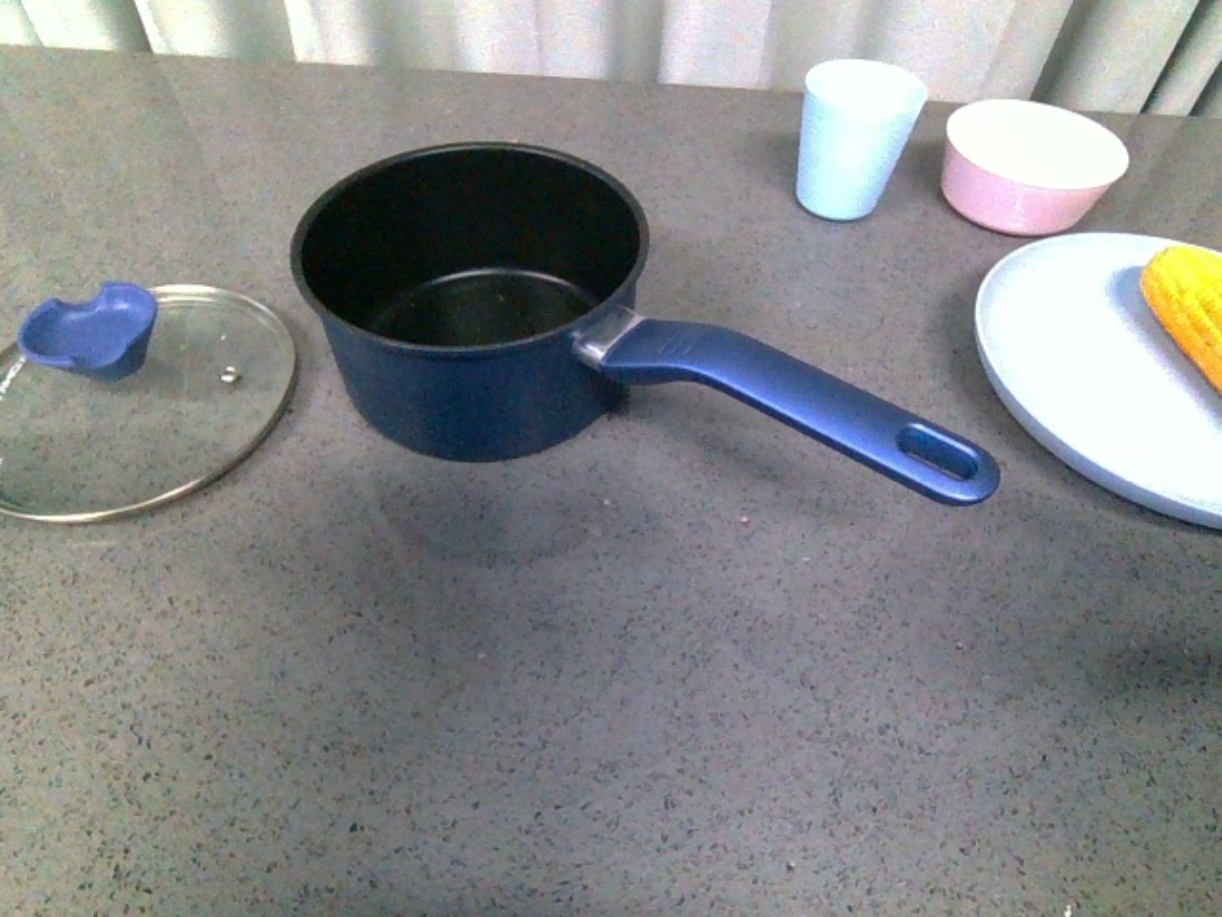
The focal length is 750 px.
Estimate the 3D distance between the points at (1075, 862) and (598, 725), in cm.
18.3
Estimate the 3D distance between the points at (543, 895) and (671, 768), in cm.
6.4
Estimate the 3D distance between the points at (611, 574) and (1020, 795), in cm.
18.6
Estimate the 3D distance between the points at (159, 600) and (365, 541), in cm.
9.0
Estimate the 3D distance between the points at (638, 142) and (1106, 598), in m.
0.46
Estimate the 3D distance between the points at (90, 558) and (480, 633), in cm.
18.9
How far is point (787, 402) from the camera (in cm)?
28.7
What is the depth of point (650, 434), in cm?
40.3
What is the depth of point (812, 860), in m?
0.27
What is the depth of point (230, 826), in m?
0.28
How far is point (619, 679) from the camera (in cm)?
31.5
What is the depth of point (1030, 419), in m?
0.39
